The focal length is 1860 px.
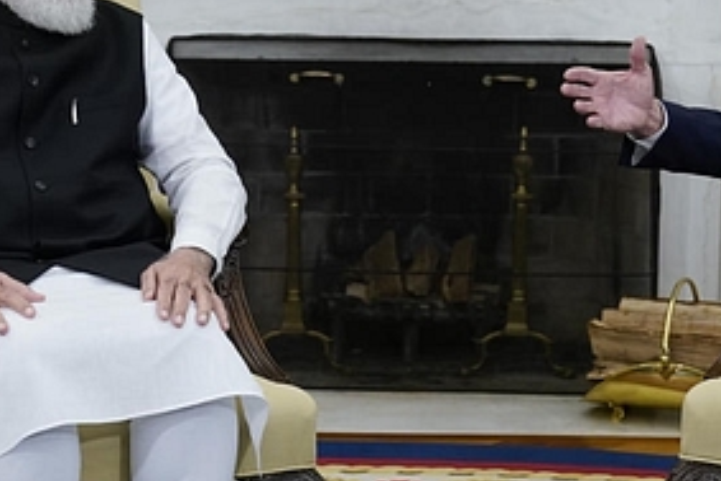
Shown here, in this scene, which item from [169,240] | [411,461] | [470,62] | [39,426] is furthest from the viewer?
[470,62]

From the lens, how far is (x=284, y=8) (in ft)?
16.5

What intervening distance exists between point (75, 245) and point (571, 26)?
8.15 ft

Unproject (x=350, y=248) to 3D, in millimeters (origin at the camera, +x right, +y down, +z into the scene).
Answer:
(-27, 21, 5100)

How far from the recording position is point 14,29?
9.38 ft

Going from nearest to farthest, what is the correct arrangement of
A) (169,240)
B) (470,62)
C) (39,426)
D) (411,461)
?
(39,426)
(169,240)
(411,461)
(470,62)

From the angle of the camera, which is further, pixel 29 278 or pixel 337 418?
pixel 337 418

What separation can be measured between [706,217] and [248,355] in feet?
8.31

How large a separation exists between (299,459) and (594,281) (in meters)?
2.56

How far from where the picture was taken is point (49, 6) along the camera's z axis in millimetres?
2836

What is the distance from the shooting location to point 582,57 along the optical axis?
16.0 ft

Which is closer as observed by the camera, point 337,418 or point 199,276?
point 199,276

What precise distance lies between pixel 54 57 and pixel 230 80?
2187 millimetres

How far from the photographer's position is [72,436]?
7.99ft

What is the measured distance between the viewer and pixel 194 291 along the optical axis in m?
2.61

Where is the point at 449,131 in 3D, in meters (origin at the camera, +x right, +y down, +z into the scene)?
(0.24, -0.29, 5.01)

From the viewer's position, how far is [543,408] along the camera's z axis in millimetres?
4766

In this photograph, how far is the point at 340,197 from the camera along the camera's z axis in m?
5.09

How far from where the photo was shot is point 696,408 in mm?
2600

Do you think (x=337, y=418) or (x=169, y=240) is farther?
(x=337, y=418)

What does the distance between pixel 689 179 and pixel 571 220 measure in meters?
0.34

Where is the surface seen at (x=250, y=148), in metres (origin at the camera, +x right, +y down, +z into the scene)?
(-0.29, -0.25, 5.07)

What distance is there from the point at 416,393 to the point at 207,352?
2.46 meters
